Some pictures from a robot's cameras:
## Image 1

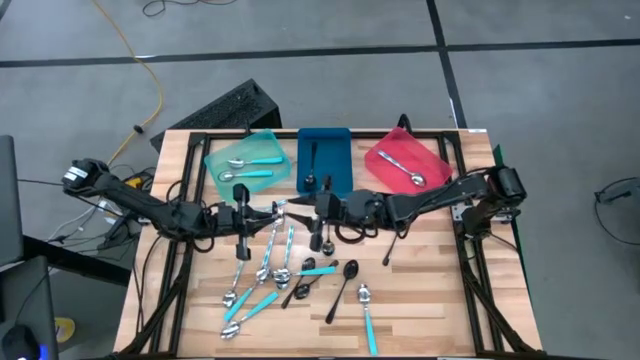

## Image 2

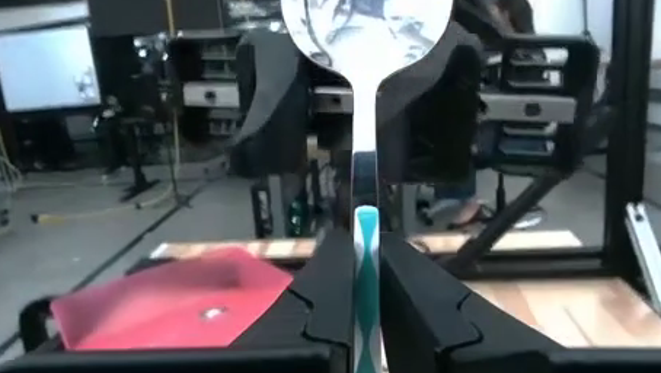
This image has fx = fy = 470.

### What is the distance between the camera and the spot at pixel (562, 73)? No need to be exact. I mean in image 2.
19 centimetres

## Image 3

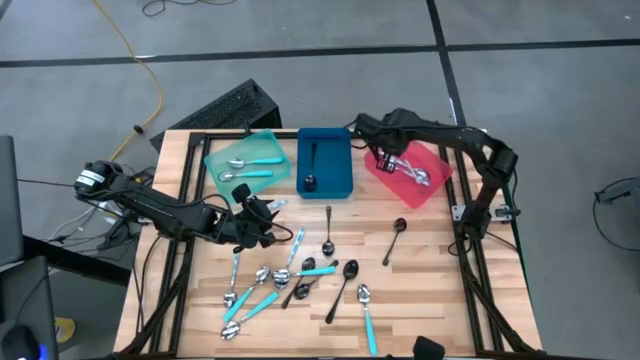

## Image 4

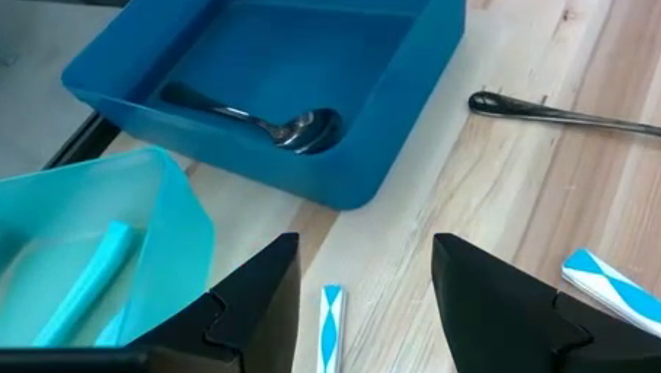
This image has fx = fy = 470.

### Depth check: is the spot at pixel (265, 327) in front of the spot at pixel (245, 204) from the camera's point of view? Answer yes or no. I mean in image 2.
yes

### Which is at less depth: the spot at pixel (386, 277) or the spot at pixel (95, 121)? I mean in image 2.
the spot at pixel (386, 277)

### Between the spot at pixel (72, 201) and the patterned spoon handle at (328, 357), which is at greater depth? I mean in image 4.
the spot at pixel (72, 201)

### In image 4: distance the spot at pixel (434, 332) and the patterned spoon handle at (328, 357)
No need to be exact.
5 centimetres

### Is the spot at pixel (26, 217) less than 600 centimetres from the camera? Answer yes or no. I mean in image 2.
yes

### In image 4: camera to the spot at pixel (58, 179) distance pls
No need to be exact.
29 centimetres

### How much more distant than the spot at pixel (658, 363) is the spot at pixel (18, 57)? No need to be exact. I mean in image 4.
246 centimetres

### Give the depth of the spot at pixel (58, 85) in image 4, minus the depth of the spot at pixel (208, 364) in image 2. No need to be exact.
216 centimetres

